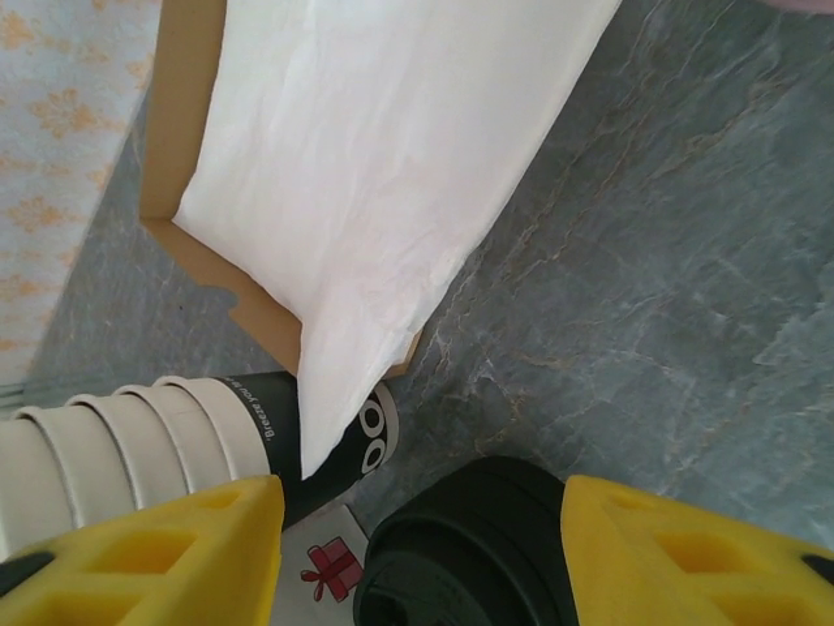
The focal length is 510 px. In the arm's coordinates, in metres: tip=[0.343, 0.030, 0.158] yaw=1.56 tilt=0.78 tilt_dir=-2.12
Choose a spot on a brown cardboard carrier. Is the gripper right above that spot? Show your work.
Brown cardboard carrier: at (189, 39)
Going straight down, the gripper lands at: (655, 376)
Error right in the picture: about -0.262 m
Error up in the picture: about 0.182 m
Picture right, in the arm's axes = (cos(yaw), sin(yaw)) = (cos(1.56), sin(1.56)) = (0.011, 1.000)
Picture up, in the arm's axes = (-sin(yaw), cos(yaw)) = (-1.000, 0.011)
Move = error right * picture right + error up * picture up = -0.262 * (0.011, 1.000) + 0.182 * (-1.000, 0.011) = (-0.185, -0.260) m
Goal = tip + move = (0.343, 0.030) + (-0.185, -0.260) = (0.158, -0.230) m
Distance to move = sqrt((-0.185)^2 + (-0.260)^2) = 0.319 m
Lined up (within 0.02 m)? 0.319 >= 0.02, so no
